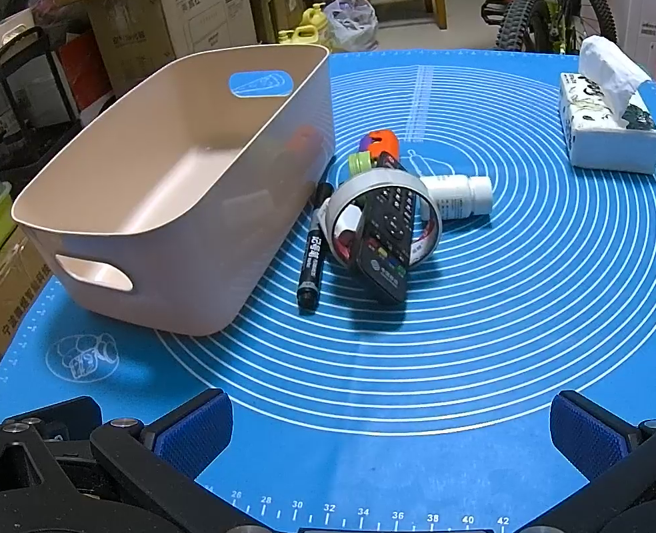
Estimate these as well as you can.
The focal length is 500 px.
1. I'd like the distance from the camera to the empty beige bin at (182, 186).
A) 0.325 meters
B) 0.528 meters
B
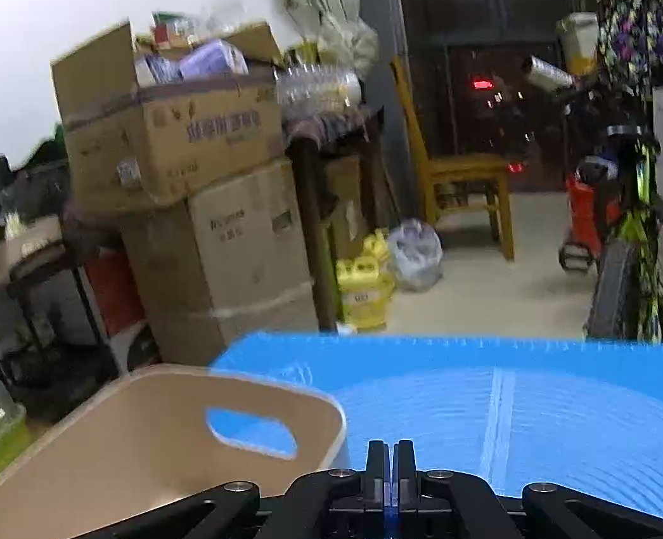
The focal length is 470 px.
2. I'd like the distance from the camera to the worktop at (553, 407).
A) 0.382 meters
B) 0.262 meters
A
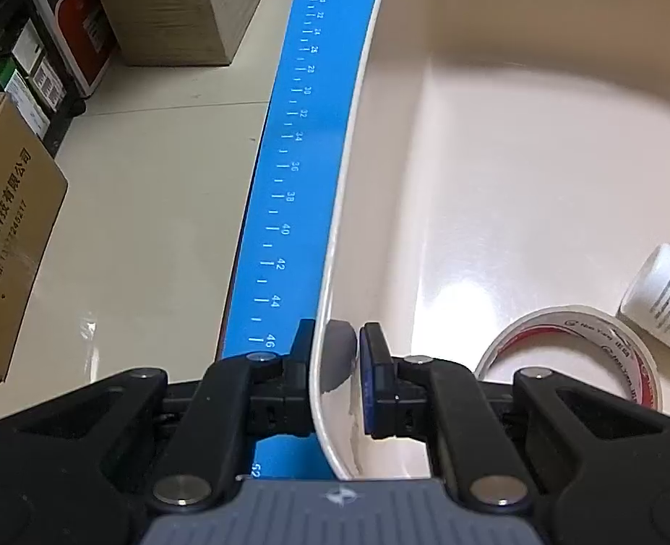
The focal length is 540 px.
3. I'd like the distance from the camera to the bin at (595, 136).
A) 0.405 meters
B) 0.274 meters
B
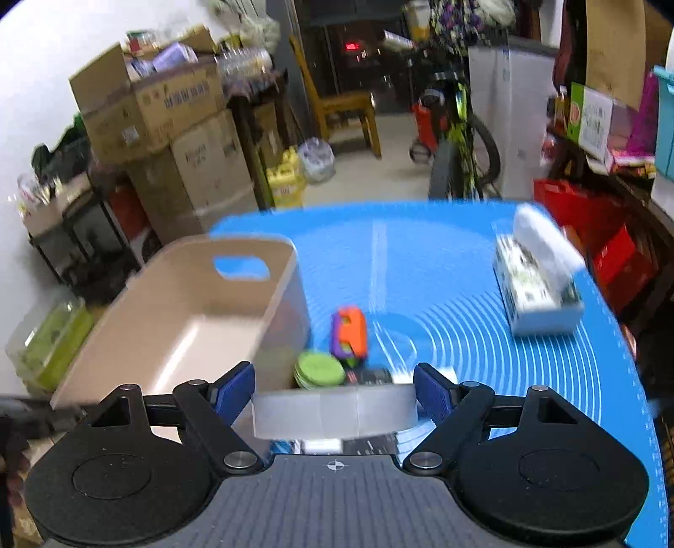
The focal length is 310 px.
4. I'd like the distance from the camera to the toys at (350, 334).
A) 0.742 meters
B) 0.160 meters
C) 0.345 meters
C
